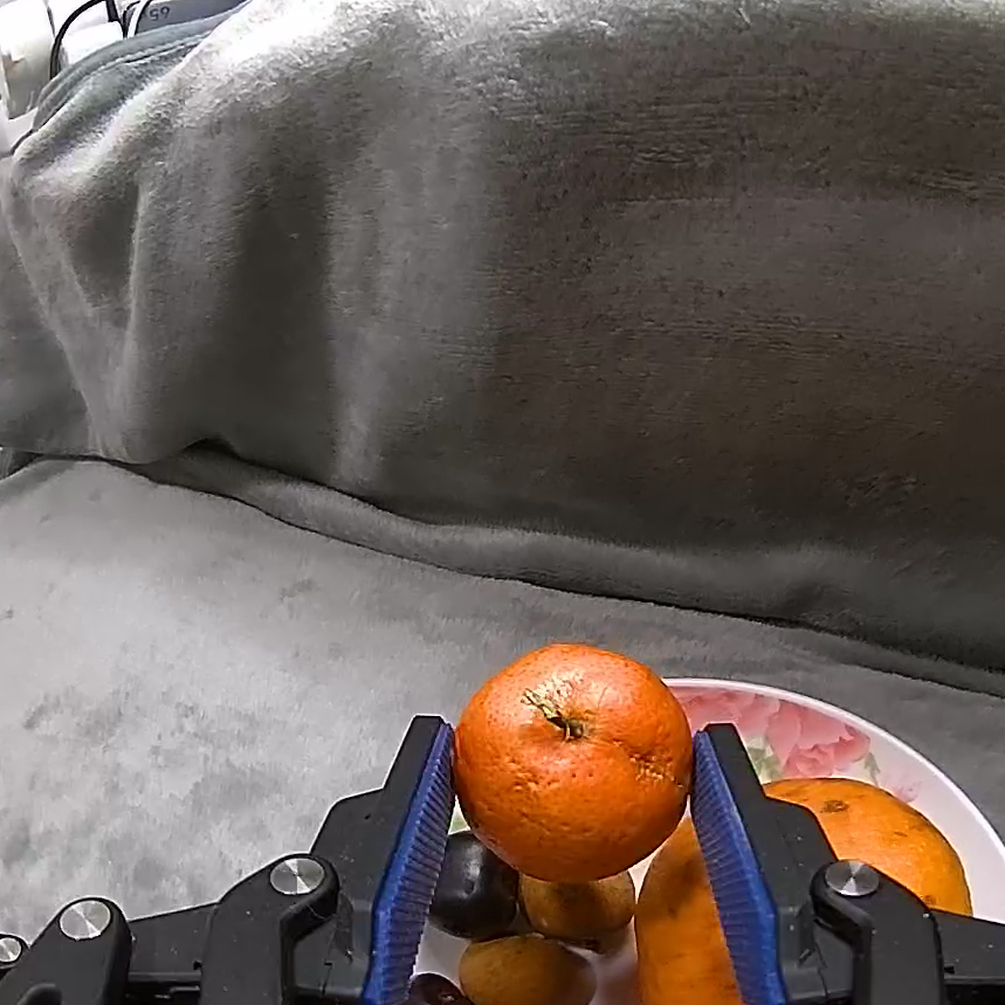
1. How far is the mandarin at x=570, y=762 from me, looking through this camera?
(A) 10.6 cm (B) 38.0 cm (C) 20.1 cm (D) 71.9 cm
A
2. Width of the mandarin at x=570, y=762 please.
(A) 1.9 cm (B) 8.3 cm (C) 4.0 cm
C
